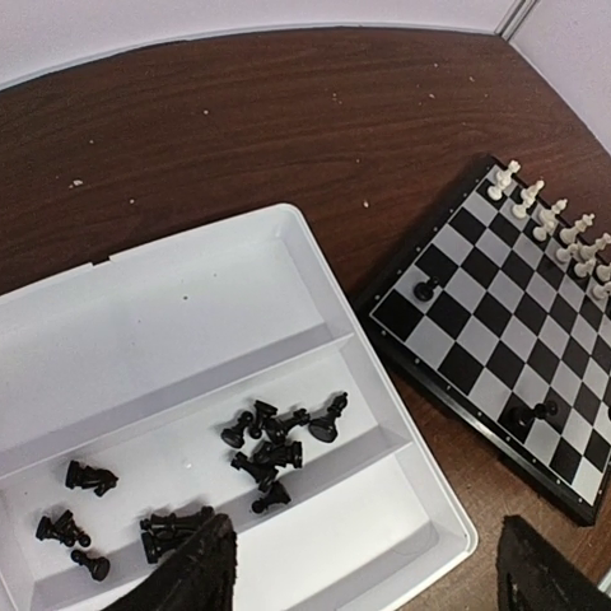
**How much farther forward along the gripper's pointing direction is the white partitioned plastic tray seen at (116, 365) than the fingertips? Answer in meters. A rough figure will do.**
About 0.15 m, forward only.

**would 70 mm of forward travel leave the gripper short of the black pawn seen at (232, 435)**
Yep

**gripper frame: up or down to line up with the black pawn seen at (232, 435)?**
For pointing at the black pawn seen at (232, 435), the required vertical shift in the gripper frame is down.

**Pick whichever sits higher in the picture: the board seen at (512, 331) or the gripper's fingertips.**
In the picture, the board seen at (512, 331) appears higher than the gripper's fingertips.

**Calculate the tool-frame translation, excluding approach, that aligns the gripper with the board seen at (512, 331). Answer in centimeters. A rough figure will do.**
The sideways and vertical offset from the gripper's axis to the board seen at (512, 331) is 12 cm right and 7 cm down.

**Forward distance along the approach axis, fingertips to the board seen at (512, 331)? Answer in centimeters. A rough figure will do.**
Around 26 cm to go.

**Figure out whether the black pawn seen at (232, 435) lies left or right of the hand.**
That's left.

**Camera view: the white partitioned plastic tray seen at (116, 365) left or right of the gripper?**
Left!

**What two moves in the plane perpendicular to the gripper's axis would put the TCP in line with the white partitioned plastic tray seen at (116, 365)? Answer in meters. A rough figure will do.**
Move the gripper 0.16 m left and 0.04 m down.

